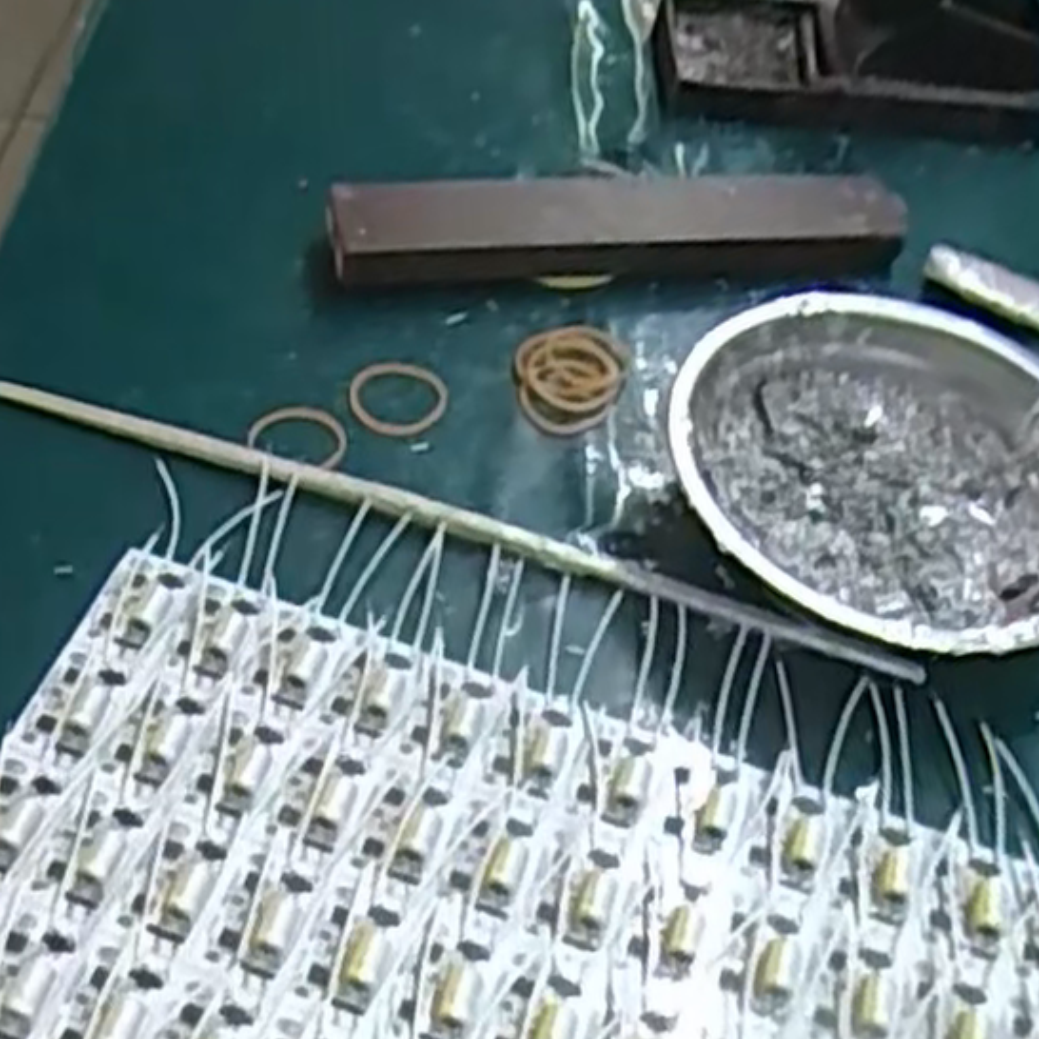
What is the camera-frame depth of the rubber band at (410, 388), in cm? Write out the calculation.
Edges: (346, 398), (449, 398)
Real span across the view ≈ 3.2 cm
Span in the image = 449 − 346 = 103 px
Focal length ≈ 1410 px
Distance = focal length × real span ÷ span in the image = 1410 × 3.2 ÷ 103 = 43.8 cm
